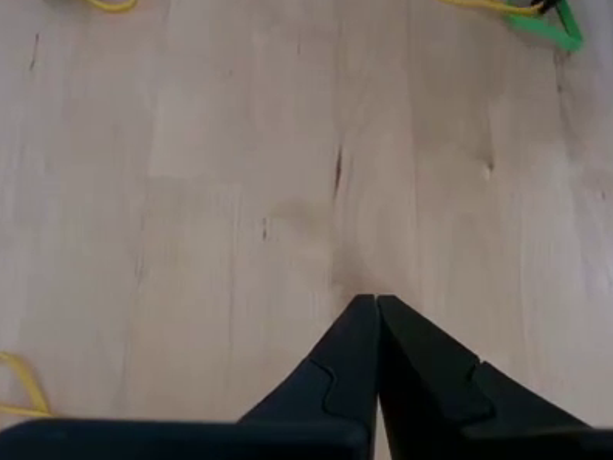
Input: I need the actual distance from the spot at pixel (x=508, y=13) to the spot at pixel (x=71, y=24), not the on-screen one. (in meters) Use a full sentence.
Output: In the real scene, the spot at pixel (x=508, y=13) and the spot at pixel (x=71, y=24) are separated by 0.262 meters, point to point.
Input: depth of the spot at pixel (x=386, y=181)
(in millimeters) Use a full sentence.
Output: From where the picture was taken, the spot at pixel (x=386, y=181) is about 270 millimeters away.
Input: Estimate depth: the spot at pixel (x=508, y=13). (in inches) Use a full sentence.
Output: The camera is separated from the spot at pixel (x=508, y=13) by 12.4 inches.
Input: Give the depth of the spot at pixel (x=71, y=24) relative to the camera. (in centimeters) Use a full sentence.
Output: In this image, the depth of the spot at pixel (x=71, y=24) is roughly 27.2 centimeters.
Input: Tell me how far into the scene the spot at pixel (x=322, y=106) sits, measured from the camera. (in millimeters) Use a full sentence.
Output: Along the camera's viewing axis, the spot at pixel (x=322, y=106) is 278 millimeters out.
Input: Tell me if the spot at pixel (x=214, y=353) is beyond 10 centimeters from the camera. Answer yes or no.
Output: Yes
